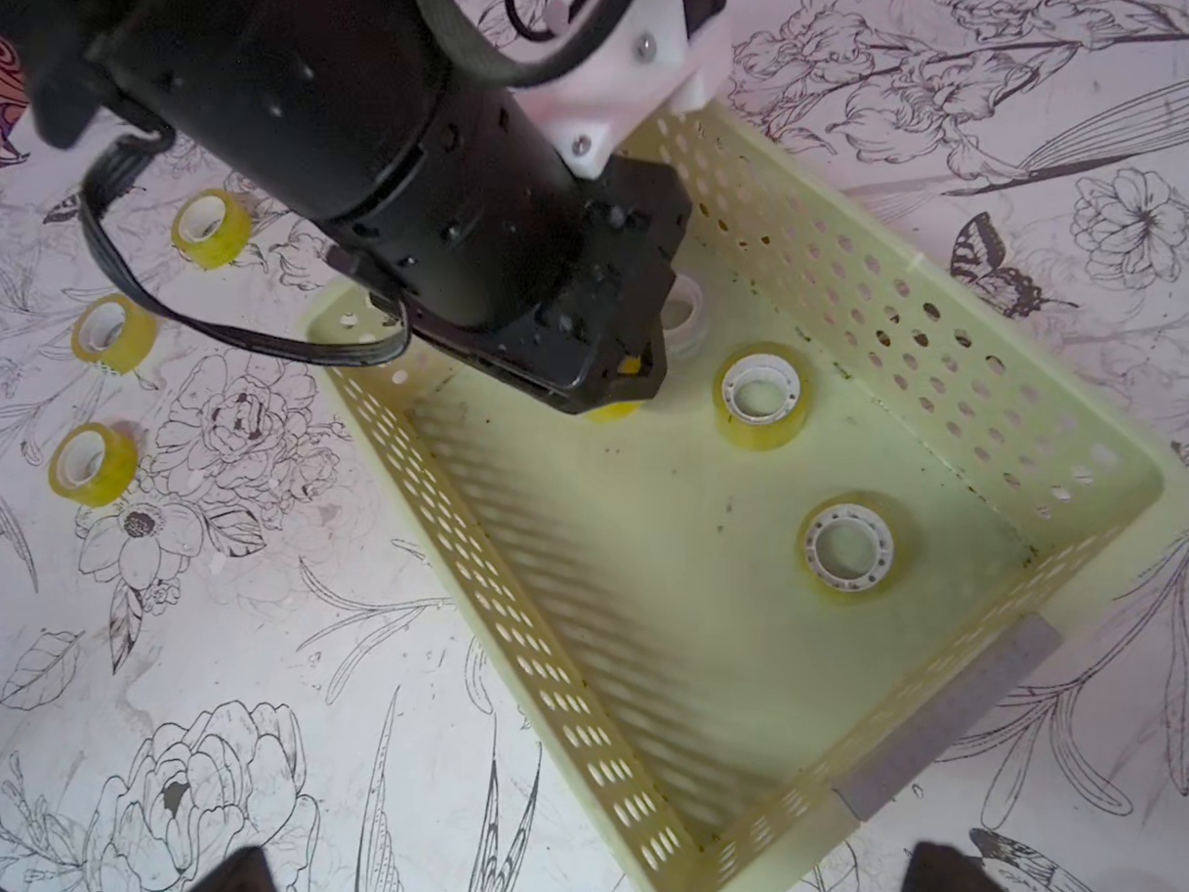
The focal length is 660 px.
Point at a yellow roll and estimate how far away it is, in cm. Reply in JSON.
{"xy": [92, 464], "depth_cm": 42.1}
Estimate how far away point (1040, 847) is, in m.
0.251
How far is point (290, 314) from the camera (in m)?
0.425
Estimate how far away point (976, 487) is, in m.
0.292
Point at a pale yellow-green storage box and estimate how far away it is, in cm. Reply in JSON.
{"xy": [736, 704], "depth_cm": 28.9}
